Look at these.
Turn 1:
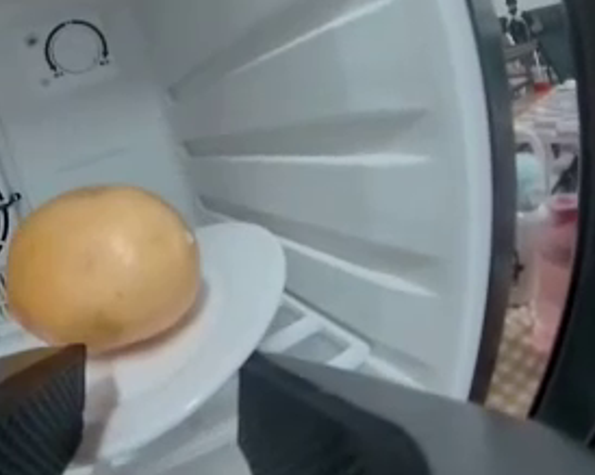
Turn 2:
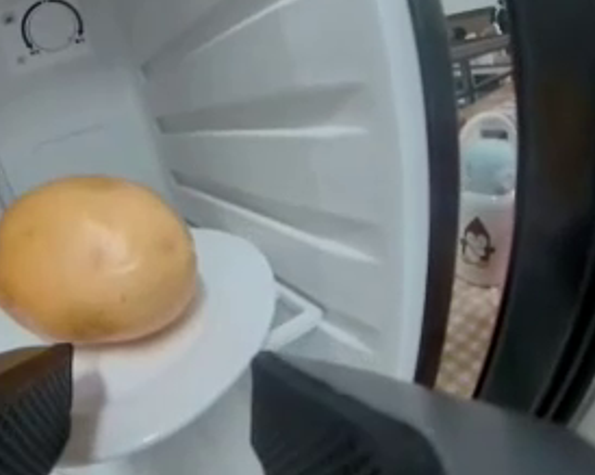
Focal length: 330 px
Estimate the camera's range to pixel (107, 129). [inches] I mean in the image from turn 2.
8.1 inches

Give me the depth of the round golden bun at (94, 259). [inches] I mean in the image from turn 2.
3.9 inches

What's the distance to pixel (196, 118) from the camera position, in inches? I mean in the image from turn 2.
6.6 inches

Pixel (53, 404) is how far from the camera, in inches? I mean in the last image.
2.8 inches

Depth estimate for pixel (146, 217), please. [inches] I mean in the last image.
3.9 inches

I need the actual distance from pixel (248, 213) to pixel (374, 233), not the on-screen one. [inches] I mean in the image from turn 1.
3.4 inches

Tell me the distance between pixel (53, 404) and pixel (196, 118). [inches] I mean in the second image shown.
6.0 inches

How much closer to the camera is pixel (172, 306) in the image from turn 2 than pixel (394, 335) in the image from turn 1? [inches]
1.1 inches

